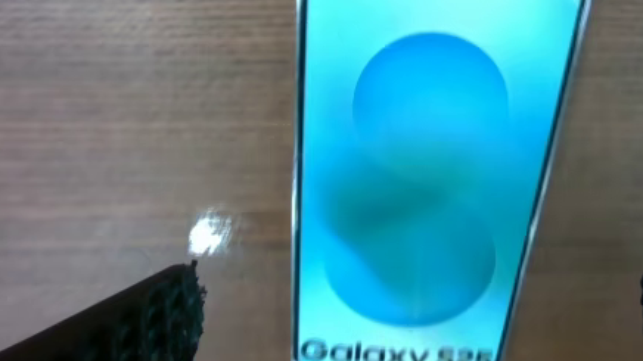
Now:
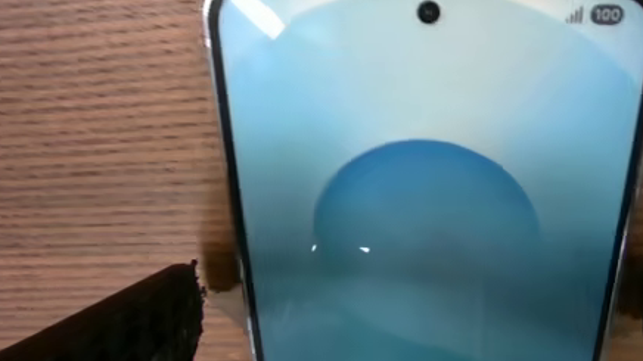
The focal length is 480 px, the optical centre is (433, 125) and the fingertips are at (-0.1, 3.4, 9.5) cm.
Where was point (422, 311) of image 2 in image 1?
[418, 165]
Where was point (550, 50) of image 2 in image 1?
out of view
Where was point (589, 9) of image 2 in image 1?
out of view
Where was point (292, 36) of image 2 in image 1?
out of view
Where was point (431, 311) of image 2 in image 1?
[423, 166]
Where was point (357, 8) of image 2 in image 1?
out of view
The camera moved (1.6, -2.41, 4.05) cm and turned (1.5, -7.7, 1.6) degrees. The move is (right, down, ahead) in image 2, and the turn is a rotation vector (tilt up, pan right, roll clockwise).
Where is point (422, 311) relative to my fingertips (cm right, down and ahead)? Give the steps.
Same point in image 1: (418, 165)
Lens distortion: small
Without the rotation = (418, 165) rotated by (-1.5, 7.7, -1.6) degrees = (484, 177)
Shift in y = 177 - 311 = -134 px
Pixels from centre = 177 - 125 = 52 px
Depth = (focal length × move down - pixels from centre × move ahead) / shift = (480 × (-2.41) - 52 × 4.05) / (-134) = (-1156.8 - 210.6) / (-134) = -1367.4 / (-134) = 10.2 cm
Right of the camera = (x - centre x) × depth / focal length = (422 - 433) × 10.2 / 480 = -0.2 cm
Down from the camera = (y - centre y) × depth / focal length = (311 - 125) × 10.2 / 480 = 4.0 cm
Offset = (right, down, depth) - fingertips = (-0.2, 4.0, 10.2) - (-0.1, 3.4, 9.5) = (-0.1, 0.6, 0.7) cm
If I closed now, would that point be between the fingertips? yes
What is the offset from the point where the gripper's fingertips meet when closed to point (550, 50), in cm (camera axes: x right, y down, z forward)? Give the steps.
Same point in image 1: out of view, so can't triangulate
Depth by eye ≈ 7.9 cm
Right of the camera = (x - centre x) × depth / focal length = (550 - 433) × 7.9 / 480 = 1.9 cm
Down from the camera = (y - centre y) × depth / focal length = (50 - 125) × 7.9 / 480 = -1.2 cm
Offset = (right, down, depth) - fingertips = (1.9, -1.2, 7.9) - (-0.1, 3.4, 9.5) = (2.0, -4.6, -1.6) cm
If I closed now, would that point be between the fingertips? no
